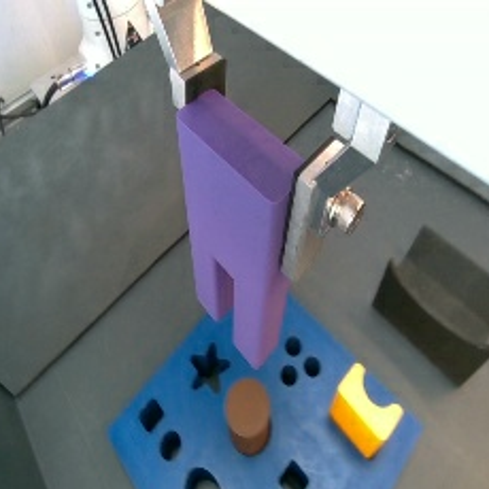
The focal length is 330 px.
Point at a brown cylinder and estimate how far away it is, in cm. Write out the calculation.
Location: (247, 400)
Opposite edges: (226, 416), (268, 416)
Span in the image = 268 − 226 = 42 px
Real span ≈ 3.8 cm
Distance = focal length × real span ÷ span in the image = 330 × 3.8 ÷ 42 = 29.9 cm
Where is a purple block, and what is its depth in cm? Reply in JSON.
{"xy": [239, 177], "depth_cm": 12.0}
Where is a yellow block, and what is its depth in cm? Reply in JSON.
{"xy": [368, 426], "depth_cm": 28.3}
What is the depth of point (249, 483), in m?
0.316
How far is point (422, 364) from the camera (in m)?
0.400
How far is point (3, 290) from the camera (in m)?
0.411
